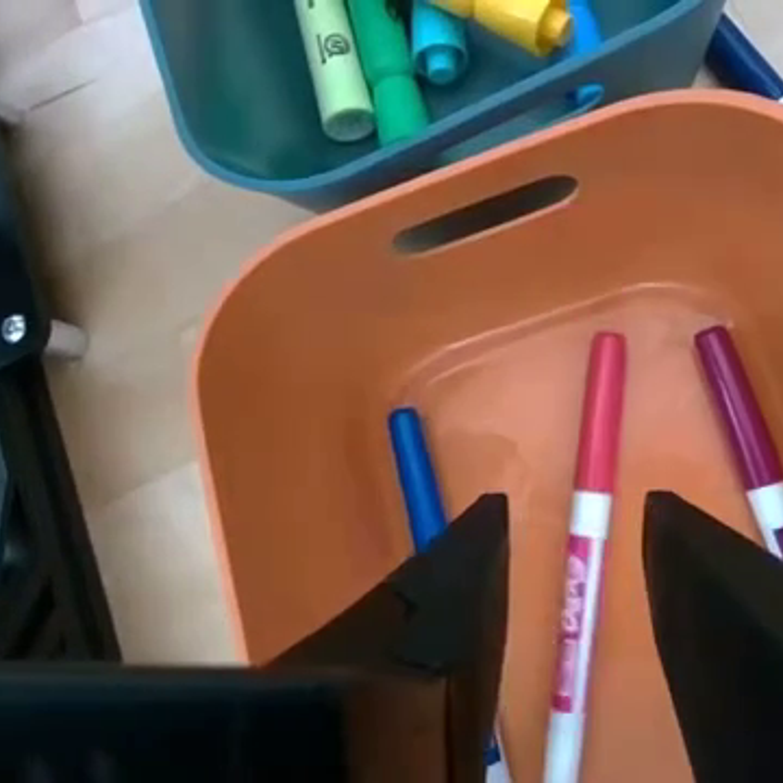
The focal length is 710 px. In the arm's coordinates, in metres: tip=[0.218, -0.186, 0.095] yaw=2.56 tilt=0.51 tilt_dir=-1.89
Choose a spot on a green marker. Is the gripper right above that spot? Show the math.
Green marker: pixel (392, 98)
Going straight down, the gripper lands at: (574, 512)
Gap right in the picture ~ -0.055 m
Gap up in the picture ~ 0.133 m
Picture right, in the arm's axes = (cos(yaw), sin(yaw)) = (cos(2.56), sin(2.56)) = (-0.836, 0.549)
Picture up, in the arm's axes = (-sin(yaw), cos(yaw)) = (-0.549, -0.836)
Move = gap right * picture right + gap up * picture up = -0.055 * (-0.836, 0.549) + 0.133 * (-0.549, -0.836) = (-0.027, -0.141) m
Goal = tip + move = (0.218, -0.186) + (-0.027, -0.141) = (0.191, -0.327) m
Length of the move = sqrt((-0.027)**2 + (-0.141)**2) = 0.144 m
Lined up (within 0.02 m)? 0.144 >= 0.02, so no
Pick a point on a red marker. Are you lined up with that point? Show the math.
Red marker: pixel (601, 423)
Going straight down, the gripper lands at: (574, 512)
Gap right in the picture ~ 0.009 m
Gap up in the picture ~ 0.026 m
Picture right, in the arm's axes = (cos(yaw), sin(yaw)) = (cos(2.56), sin(2.56)) = (-0.836, 0.549)
Picture up, in the arm's axes = (-sin(yaw), cos(yaw)) = (-0.549, -0.836)
Move = gap right * picture right + gap up * picture up = 0.009 * (-0.836, 0.549) + 0.026 * (-0.549, -0.836) = (-0.022, -0.017) m
Goal = tip + move = (0.218, -0.186) + (-0.022, -0.017) = (0.196, -0.203) m
Length of the move = sqrt((-0.022)**2 + (-0.017)**2) = 0.028 m
Lined up (within 0.02 m)? 0.028 >= 0.02, so no
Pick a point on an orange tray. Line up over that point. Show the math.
Orange tray: pixel (364, 327)
Going straight down, the gripper lands at: (574, 512)
Gap right in the picture ~ -0.059 m
Gap up in the picture ~ 0.053 m
Picture right, in the arm's axes = (cos(yaw), sin(yaw)) = (cos(2.56), sin(2.56)) = (-0.836, 0.549)
Picture up, in the arm's axes = (-sin(yaw), cos(yaw)) = (-0.549, -0.836)
Move = gap right * picture right + gap up * picture up = -0.059 * (-0.836, 0.549) + 0.053 * (-0.549, -0.836) = (0.020, -0.077) m
Goal = tip + move = (0.218, -0.186) + (0.020, -0.077) = (0.238, -0.263) m
Length of the move = sqrt(0.020**2 + (-0.077)**2) = 0.080 m
Lined up before the move (within 0.02 m)? 0.080 >= 0.02, so no
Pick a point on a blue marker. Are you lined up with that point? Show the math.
Blue marker: pixel (736, 64)
Going straight down, the gripper lands at: (574, 512)
Gap right in the picture ~ 0.052 m
Gap up in the picture ~ 0.135 m
Picture right, in the arm's axes = (cos(yaw), sin(yaw)) = (cos(2.56), sin(2.56)) = (-0.836, 0.549)
Picture up, in the arm's axes = (-sin(yaw), cos(yaw)) = (-0.549, -0.836)
Move = gap right * picture right + gap up * picture up = 0.052 * (-0.836, 0.549) + 0.135 * (-0.549, -0.836) = (-0.118, -0.084) m
Goal = tip + move = (0.218, -0.186) + (-0.118, -0.084) = (0.100, -0.270) m
Length of the move = sqrt((-0.118)**2 + (-0.084)**2) = 0.145 m
Lined up (within 0.02 m)? 0.145 >= 0.02, so no
